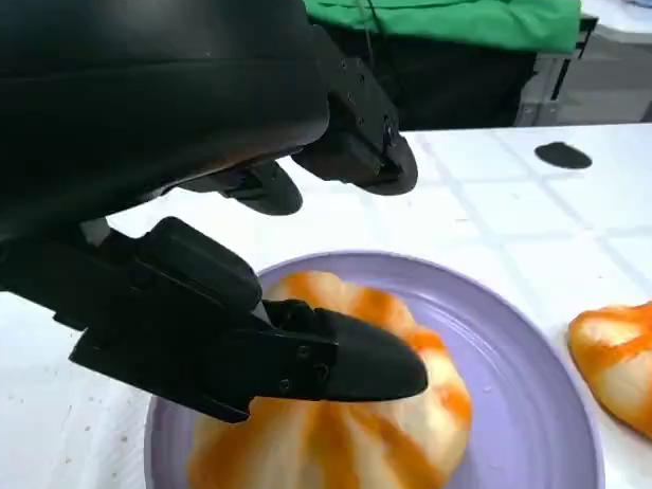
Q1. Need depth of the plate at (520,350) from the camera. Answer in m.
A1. 0.224 m

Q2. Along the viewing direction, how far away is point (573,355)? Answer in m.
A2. 0.232 m

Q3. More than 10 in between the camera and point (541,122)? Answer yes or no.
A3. yes

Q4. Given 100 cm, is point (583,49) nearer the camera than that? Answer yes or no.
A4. yes

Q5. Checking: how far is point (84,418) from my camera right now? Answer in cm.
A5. 21.0 cm

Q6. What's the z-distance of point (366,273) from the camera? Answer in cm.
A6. 27.2 cm

